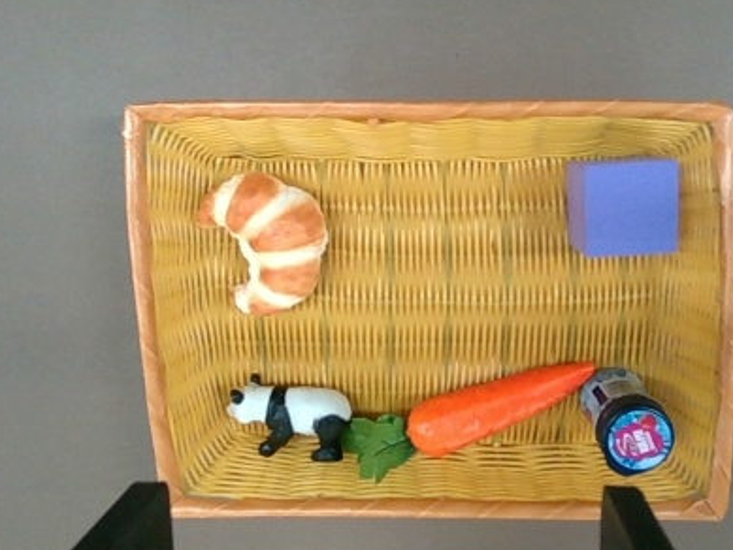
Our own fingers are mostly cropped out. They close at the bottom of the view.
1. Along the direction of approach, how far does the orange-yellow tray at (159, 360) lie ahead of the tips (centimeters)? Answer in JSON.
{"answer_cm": 32.7}
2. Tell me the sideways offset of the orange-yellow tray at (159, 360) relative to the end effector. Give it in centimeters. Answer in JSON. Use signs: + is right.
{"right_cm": -17.5}
